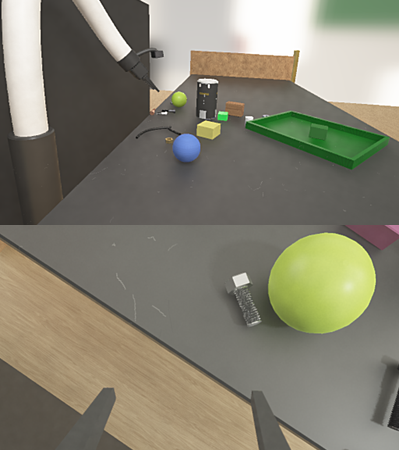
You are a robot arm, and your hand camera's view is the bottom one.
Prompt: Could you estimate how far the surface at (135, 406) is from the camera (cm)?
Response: It's roughly 98cm from the lens.

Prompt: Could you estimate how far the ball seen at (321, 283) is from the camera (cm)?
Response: It's roughly 13cm from the lens.

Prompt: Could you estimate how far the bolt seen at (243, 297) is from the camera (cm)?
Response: It's roughly 17cm from the lens.

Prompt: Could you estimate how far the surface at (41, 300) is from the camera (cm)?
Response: It's roughly 104cm from the lens.

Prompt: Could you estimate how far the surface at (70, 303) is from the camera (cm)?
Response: It's roughly 104cm from the lens.

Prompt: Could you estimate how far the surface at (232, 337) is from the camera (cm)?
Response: It's roughly 17cm from the lens.

